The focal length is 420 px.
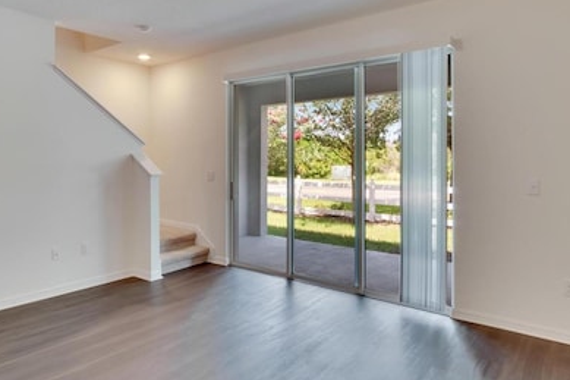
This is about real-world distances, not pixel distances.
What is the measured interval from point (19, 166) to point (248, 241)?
2707 millimetres

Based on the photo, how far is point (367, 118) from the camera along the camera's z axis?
4.20m

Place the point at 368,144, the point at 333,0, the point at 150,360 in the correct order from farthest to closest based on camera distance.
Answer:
the point at 368,144, the point at 333,0, the point at 150,360

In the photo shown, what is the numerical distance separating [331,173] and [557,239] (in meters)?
2.01

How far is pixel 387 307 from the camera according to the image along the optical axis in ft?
12.9

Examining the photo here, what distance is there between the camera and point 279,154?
16.1ft

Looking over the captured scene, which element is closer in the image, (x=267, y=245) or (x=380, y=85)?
(x=380, y=85)

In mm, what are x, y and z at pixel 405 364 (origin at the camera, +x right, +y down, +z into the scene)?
(763, 1118, 2892)

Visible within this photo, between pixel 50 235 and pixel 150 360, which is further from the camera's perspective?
pixel 50 235

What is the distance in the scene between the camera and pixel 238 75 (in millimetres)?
4971

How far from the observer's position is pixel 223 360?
2.85 m

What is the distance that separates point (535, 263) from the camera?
341 cm

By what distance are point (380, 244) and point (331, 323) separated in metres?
1.06

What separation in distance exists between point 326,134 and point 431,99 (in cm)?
118

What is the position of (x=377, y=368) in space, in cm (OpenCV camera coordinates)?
(57, 112, 282)

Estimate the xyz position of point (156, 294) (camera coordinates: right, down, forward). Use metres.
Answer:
(-1.29, 1.01, 4.11)

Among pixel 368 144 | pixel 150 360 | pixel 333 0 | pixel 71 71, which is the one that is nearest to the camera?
pixel 150 360

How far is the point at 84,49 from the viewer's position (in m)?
5.13

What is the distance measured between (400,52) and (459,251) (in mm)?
1824

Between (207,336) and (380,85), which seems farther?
(380,85)

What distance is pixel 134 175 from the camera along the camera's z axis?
15.1 ft

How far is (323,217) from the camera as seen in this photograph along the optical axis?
15.3 feet

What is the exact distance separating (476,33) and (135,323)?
3689mm
